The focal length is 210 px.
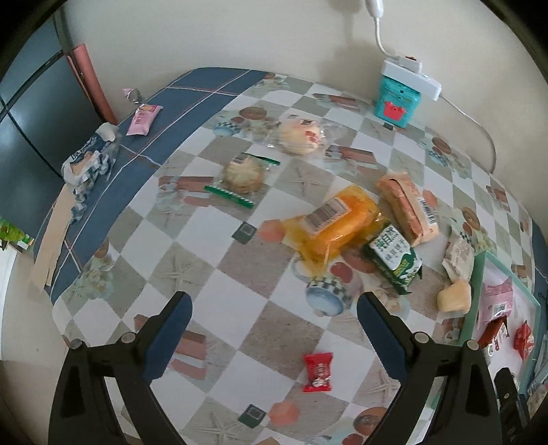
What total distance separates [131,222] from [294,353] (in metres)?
0.269

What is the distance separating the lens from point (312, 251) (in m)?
0.208

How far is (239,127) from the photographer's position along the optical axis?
320mm

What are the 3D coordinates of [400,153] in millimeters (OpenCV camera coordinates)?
(217, -139, 292)

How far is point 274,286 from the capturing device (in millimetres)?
214

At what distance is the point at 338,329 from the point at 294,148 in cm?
23.0

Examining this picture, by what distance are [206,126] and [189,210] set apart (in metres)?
0.177

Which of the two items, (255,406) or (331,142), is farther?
(331,142)

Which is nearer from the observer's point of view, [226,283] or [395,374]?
[395,374]

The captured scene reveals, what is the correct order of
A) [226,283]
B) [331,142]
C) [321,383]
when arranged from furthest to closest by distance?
[331,142] → [226,283] → [321,383]

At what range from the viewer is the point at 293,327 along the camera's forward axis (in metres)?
0.196

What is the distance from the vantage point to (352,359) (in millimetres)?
178

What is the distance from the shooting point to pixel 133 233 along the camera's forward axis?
24.3cm

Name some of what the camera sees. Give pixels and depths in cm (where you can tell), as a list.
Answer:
- white power strip (411,78)
- yellow jelly cup (454,296)
- green packet (394,258): 19.6 cm
- peach packet (409,207): 21.4 cm
- blue-white bag (87,161)
- small red candy (319,371): 16.4 cm

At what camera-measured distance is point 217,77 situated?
427 millimetres

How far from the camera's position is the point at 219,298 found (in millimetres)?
210

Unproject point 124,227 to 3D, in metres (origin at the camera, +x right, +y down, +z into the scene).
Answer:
(-0.215, -0.012, 0.248)

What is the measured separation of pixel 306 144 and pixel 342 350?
24.6cm
